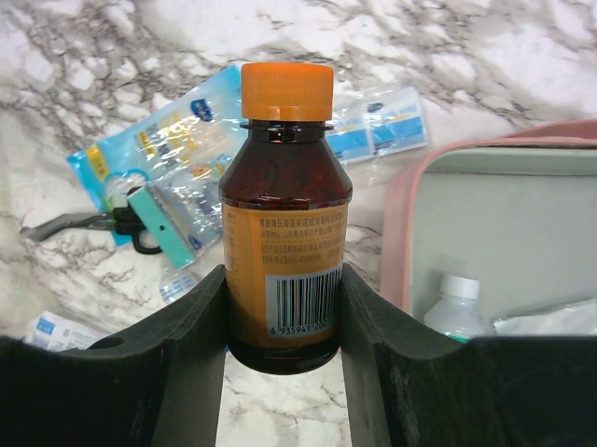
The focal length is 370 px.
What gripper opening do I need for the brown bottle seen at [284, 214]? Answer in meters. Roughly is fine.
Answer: 0.04 m
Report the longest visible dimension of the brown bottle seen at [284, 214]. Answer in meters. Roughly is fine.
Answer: 0.09 m
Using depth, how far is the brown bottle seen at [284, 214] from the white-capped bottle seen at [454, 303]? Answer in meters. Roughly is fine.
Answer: 0.23 m
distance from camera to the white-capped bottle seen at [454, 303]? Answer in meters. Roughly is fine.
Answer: 0.29 m
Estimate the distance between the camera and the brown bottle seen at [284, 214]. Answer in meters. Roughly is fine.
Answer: 0.10 m
